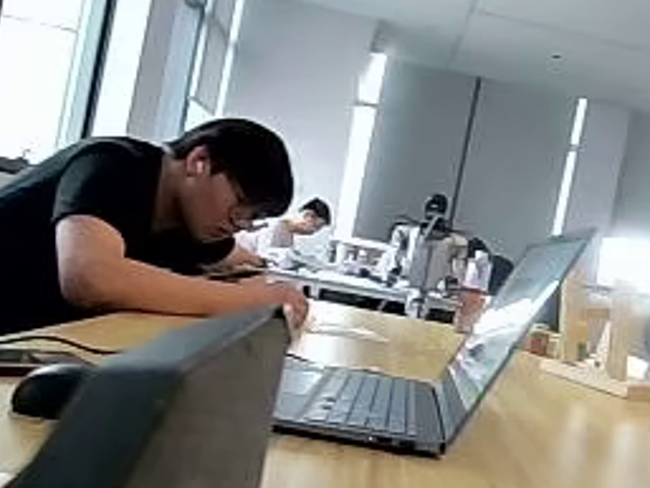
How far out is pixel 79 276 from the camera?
0.981 metres

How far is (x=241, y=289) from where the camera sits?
1.029 m

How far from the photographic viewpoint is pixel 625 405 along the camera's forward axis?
87.8 centimetres

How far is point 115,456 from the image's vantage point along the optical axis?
0.064 meters

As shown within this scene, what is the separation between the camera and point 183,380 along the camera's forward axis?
0.072 meters

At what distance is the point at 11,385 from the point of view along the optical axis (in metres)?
0.584

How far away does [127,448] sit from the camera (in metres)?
0.065
